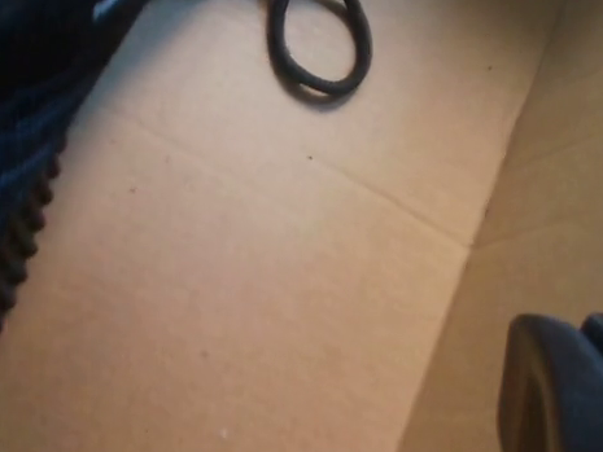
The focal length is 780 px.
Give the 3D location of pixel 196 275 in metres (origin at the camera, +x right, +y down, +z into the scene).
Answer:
(-0.023, 0.011, 0.169)

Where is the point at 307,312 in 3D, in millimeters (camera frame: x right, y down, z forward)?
(1, 19, 175)

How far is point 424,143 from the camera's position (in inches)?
7.76

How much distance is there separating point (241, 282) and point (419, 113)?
65mm

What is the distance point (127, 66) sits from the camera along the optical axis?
0.176 m

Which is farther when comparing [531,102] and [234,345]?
[531,102]

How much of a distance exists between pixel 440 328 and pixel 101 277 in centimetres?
7.8

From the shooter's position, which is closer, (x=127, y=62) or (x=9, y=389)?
(x=9, y=389)

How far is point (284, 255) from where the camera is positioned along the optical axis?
0.177 meters

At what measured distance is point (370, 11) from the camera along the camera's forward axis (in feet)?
0.665

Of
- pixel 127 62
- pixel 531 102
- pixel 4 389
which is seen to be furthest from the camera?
pixel 531 102

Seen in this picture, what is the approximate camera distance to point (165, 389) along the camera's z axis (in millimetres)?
161

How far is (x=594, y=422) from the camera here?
0.083m

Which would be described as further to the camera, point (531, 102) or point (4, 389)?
point (531, 102)

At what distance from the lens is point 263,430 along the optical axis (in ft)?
0.542

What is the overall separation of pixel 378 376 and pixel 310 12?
0.091 metres

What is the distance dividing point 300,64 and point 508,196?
0.196 feet

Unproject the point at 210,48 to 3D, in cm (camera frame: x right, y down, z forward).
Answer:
(-2.1, -4.2, 18.4)

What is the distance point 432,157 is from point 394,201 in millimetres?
16

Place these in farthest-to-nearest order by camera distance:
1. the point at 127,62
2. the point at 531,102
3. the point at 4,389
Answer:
the point at 531,102
the point at 127,62
the point at 4,389

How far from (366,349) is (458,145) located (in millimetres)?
59

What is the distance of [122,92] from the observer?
174 millimetres

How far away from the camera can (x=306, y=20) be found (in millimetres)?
196
